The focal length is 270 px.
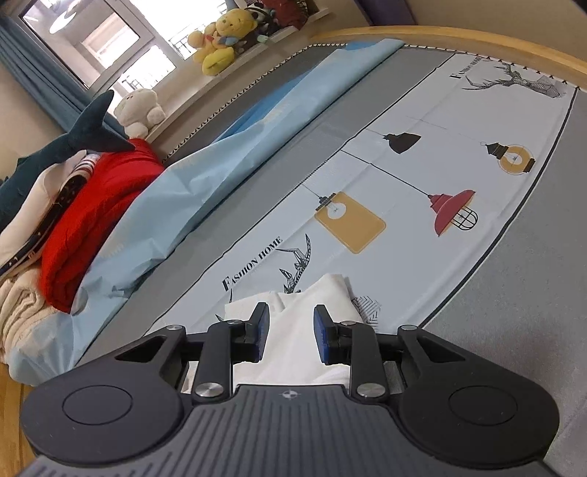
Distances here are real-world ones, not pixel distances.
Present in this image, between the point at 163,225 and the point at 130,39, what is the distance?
1.720 meters

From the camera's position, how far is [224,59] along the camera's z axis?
36.25 inches

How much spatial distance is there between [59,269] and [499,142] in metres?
1.028

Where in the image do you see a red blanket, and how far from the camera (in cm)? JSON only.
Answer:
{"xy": [91, 217], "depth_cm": 56.6}

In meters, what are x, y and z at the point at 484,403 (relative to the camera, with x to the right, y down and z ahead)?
(0.045, 0.036, 0.044)

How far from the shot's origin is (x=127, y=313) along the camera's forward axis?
22.92 inches

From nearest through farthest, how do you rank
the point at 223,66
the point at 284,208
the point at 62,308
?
1. the point at 284,208
2. the point at 62,308
3. the point at 223,66

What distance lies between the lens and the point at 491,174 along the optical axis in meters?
0.281

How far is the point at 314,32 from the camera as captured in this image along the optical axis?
953mm

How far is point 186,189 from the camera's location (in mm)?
573

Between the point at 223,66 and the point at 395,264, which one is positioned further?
the point at 223,66

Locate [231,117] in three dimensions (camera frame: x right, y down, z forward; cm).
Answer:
(-21.2, -45.8, 89.0)

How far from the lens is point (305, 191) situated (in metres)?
0.458

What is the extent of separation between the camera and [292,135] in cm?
58.5

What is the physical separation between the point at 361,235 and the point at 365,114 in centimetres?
29.4

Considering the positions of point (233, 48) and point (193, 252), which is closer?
point (193, 252)

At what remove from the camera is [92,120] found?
581 mm
